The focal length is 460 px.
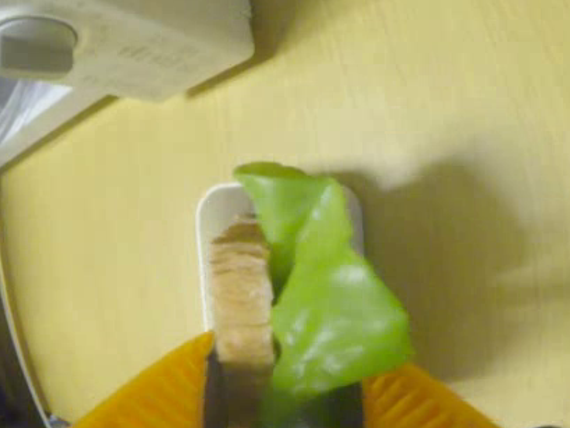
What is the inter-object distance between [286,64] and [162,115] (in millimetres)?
107

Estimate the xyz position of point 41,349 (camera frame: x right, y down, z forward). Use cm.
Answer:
(-27.7, 18.8, 44.3)

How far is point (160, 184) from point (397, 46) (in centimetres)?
19.5

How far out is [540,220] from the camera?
0.194 m

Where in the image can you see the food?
(294, 310)

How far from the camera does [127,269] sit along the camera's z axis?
1.118ft

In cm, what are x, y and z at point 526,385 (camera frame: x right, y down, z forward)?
(12.9, 11.0, 20.0)

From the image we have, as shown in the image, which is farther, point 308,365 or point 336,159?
point 336,159

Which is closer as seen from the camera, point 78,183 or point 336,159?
point 336,159

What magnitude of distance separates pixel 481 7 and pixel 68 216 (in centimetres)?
37.8

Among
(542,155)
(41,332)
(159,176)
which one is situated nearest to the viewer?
(542,155)

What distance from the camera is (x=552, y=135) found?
186 millimetres

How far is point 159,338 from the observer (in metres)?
0.330

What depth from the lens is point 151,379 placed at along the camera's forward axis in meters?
0.112

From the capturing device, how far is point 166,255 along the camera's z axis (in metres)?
0.317

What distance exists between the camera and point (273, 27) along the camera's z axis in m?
0.258

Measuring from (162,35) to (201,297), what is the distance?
198 millimetres

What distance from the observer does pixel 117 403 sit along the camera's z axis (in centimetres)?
9.8
